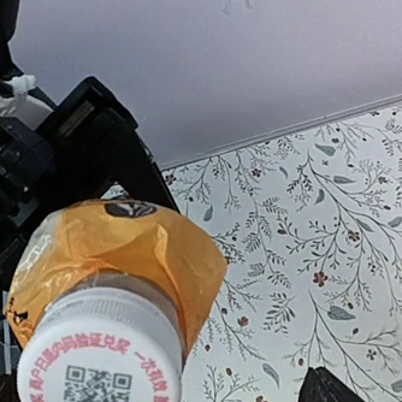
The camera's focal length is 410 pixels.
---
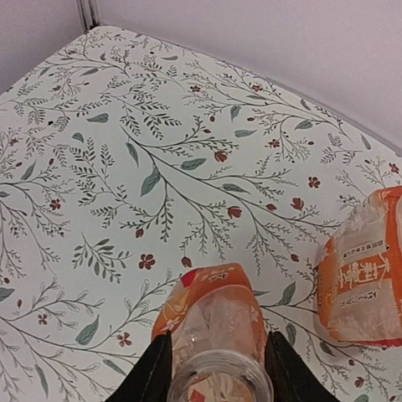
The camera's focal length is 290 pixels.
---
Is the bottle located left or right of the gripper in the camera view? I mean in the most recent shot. right
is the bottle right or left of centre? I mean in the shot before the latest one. left
